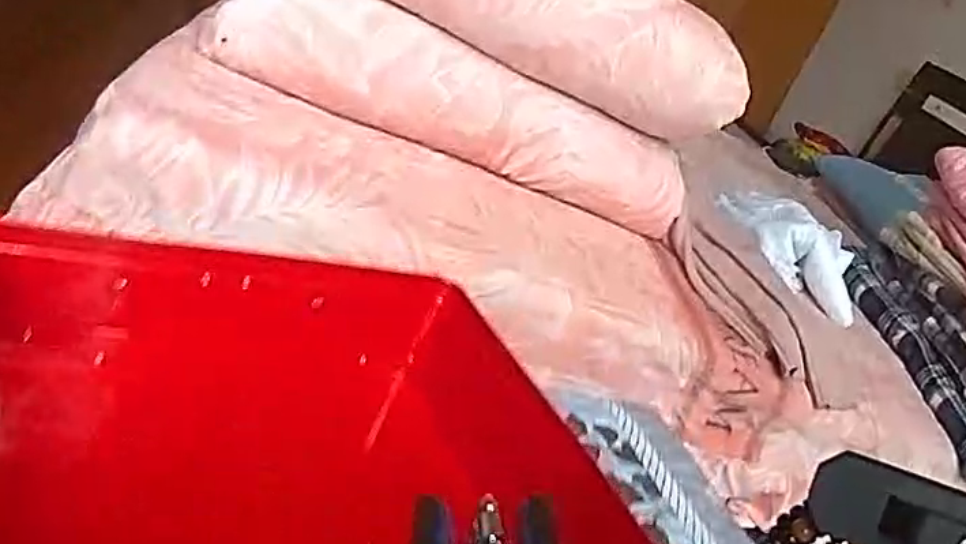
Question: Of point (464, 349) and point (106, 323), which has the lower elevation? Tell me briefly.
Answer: Of point (464, 349) and point (106, 323), point (106, 323) is lower.

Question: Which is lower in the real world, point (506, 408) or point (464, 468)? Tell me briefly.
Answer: Of point (506, 408) and point (464, 468), point (464, 468) is lower.

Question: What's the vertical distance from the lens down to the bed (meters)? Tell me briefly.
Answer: The lens's height over the bed is 0.248 m.

